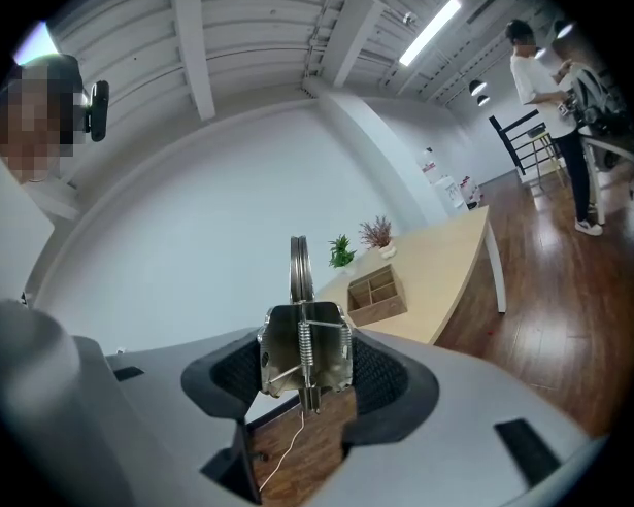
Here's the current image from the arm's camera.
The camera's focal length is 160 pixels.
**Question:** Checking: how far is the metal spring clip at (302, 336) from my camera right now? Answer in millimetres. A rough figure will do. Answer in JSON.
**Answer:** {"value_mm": 98}

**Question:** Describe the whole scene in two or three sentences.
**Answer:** A wide fisheye view shows a bright room with white walls, a white beamed ceiling and a dark wood floor, with a gripper holding a metal spring clip in the foreground. A light wooden table behind it holds two small potted plants and a wooden box with compartments. One person with a pixelated face is at the left edge, and another in a white top and dark trousers stands at the upper right.

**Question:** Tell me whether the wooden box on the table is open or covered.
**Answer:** The wooden box is open, with its compartments exposed.

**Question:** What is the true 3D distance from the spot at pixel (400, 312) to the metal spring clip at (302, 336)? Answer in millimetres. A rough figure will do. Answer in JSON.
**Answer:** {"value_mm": 451}

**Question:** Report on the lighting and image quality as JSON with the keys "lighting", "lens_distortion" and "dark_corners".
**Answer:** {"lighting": "bright indoor lighting with a ceiling strip light", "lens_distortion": "strong fisheye curvature", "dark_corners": true}

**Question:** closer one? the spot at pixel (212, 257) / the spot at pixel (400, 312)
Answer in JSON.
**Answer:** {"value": "spot at pixel (400, 312)"}

